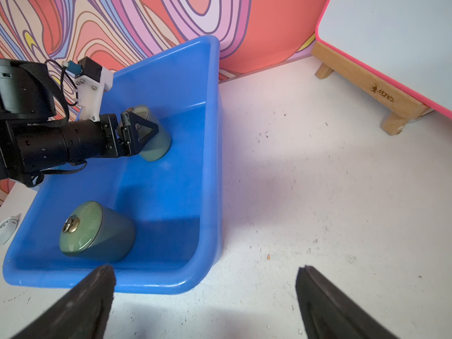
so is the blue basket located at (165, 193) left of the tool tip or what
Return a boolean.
True

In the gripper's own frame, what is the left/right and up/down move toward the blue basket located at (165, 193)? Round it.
Left 0.09 m, down 0.12 m.

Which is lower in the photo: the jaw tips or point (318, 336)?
Point (318, 336).

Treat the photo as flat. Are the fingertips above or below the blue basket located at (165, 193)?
Below.

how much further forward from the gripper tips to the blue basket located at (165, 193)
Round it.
0.25 m.

